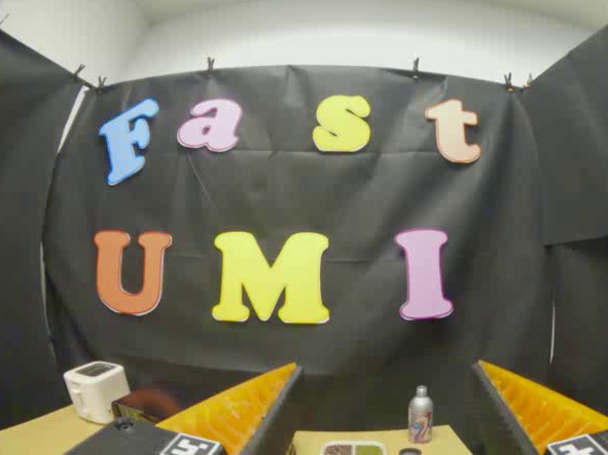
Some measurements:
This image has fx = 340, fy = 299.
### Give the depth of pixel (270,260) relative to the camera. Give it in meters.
0.979 m.

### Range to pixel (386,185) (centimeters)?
97.9 cm.

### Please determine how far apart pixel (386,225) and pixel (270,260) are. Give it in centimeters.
36.4 cm.

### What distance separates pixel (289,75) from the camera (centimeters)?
111.4 cm.

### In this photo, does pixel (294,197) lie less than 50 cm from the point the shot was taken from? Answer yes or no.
No.

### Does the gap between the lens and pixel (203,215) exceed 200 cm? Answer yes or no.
No.

